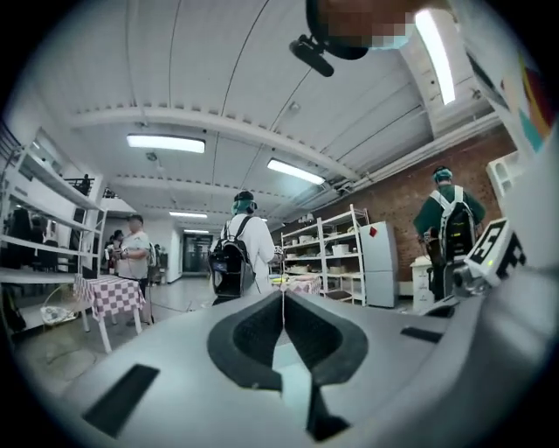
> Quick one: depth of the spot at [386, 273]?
Around 187.4 centimeters.
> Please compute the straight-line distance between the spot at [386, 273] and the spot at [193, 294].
Around 458.9 centimeters.
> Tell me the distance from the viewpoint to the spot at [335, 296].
Around 189.4 centimeters.
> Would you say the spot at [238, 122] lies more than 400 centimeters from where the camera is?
Nope.
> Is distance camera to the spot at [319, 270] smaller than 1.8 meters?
Nope.
